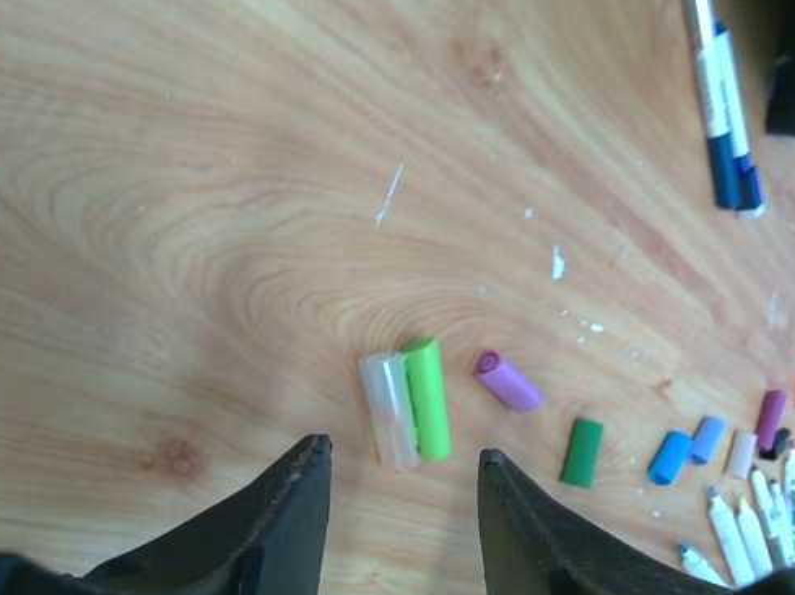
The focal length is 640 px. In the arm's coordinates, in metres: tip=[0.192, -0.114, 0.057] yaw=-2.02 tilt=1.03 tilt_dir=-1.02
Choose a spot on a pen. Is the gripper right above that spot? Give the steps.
Pen: pixel (708, 67)
Spot straight below the gripper: (285, 432)
Error right in the picture ~ 0.234 m
Error up in the picture ~ 0.171 m
Picture right, in the arm's axes = (cos(yaw), sin(yaw)) = (cos(-2.02), sin(-2.02)) = (-0.434, -0.901)
Picture up, in the arm's axes = (-sin(yaw), cos(yaw)) = (0.901, -0.434)
Move = error right * picture right + error up * picture up = 0.234 * (-0.434, -0.901) + 0.171 * (0.901, -0.434) = (0.053, -0.285) m
Goal = tip + move = (0.192, -0.114) + (0.053, -0.285) = (0.245, -0.399) m
Distance to move = sqrt(0.053**2 + (-0.285)**2) = 0.290 m
Lined up (within 0.02 m)? 0.290 >= 0.02, so no
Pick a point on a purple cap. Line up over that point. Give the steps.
Purple cap: pixel (495, 371)
Spot straight below the gripper: (285, 432)
Error right in the picture ~ 0.082 m
Error up in the picture ~ 0.017 m
Picture right, in the arm's axes = (cos(yaw), sin(yaw)) = (cos(-2.02), sin(-2.02)) = (-0.434, -0.901)
Picture up, in the arm's axes = (-sin(yaw), cos(yaw)) = (0.901, -0.434)
Move = error right * picture right + error up * picture up = 0.082 * (-0.434, -0.901) + 0.017 * (0.901, -0.434) = (-0.020, -0.081) m
Goal = tip + move = (0.192, -0.114) + (-0.020, -0.081) = (0.172, -0.195) m
Distance to move = sqrt((-0.020)**2 + (-0.081)**2) = 0.083 m
Lined up before the move (within 0.02 m)? 0.083 >= 0.02, so no
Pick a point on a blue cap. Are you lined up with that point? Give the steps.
Blue cap: pixel (675, 449)
Spot straight below the gripper: (285, 432)
Error right in the picture ~ 0.235 m
Error up in the picture ~ -0.027 m
Picture right, in the arm's axes = (cos(yaw), sin(yaw)) = (cos(-2.02), sin(-2.02)) = (-0.434, -0.901)
Picture up, in the arm's axes = (-sin(yaw), cos(yaw)) = (0.901, -0.434)
Move = error right * picture right + error up * picture up = 0.235 * (-0.434, -0.901) + (-0.027) * (0.901, -0.434) = (-0.126, -0.200) m
Goal = tip + move = (0.192, -0.114) + (-0.126, -0.200) = (0.066, -0.314) m
Distance to move = sqrt((-0.126)**2 + (-0.200)**2) = 0.236 m
Lined up (within 0.02 m)? 0.236 >= 0.02, so no
